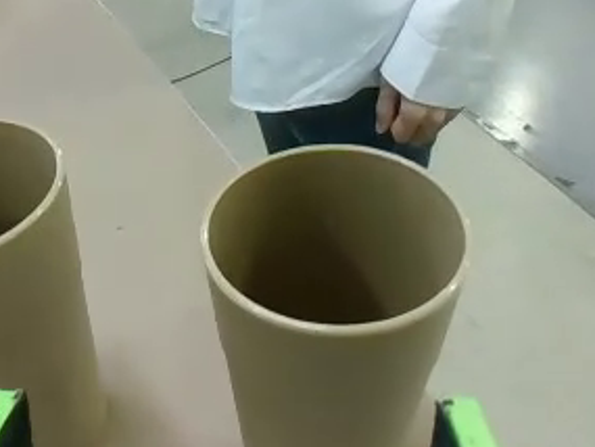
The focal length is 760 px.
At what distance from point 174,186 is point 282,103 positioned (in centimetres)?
28.0

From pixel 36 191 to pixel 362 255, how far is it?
0.137 metres

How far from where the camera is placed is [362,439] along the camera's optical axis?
10.30 inches

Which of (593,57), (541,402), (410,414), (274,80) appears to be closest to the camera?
(410,414)

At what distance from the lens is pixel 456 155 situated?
1973mm

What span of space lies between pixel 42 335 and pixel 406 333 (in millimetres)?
142

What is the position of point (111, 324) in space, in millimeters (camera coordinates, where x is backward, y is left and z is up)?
(-413, 105, -58)

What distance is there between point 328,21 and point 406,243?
1.542 ft

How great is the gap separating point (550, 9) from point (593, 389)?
1.676m

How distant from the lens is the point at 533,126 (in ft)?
6.806

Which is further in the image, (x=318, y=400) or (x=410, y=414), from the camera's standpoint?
(x=410, y=414)

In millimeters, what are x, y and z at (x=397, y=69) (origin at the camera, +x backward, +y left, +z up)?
(-716, -100, 148)

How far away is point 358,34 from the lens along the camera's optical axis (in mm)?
707

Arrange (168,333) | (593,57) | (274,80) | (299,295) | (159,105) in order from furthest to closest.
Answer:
(593,57) → (274,80) → (159,105) → (168,333) → (299,295)

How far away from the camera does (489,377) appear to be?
4.748ft

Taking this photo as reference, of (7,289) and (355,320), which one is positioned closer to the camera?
(7,289)

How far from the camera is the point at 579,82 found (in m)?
2.255

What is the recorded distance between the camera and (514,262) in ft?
5.525

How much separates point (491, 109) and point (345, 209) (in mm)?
1958

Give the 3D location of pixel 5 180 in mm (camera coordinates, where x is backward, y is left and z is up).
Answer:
(-303, 125, 18)

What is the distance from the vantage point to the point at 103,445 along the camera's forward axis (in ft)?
1.162

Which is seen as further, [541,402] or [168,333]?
[541,402]

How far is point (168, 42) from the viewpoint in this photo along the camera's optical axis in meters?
2.465
